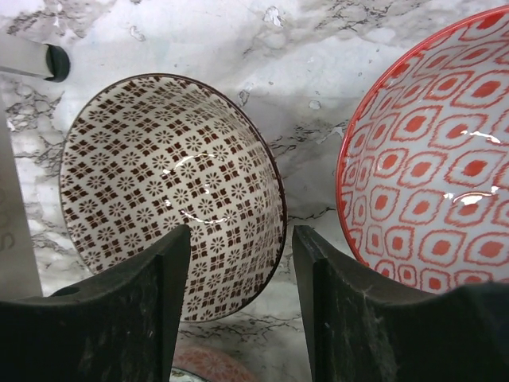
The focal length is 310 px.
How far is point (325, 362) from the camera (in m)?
0.088
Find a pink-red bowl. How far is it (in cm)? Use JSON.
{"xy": [423, 173], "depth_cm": 15.5}
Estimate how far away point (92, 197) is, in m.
0.166
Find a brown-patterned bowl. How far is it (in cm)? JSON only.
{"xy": [163, 154], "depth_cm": 18.6}
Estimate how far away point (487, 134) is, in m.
0.145
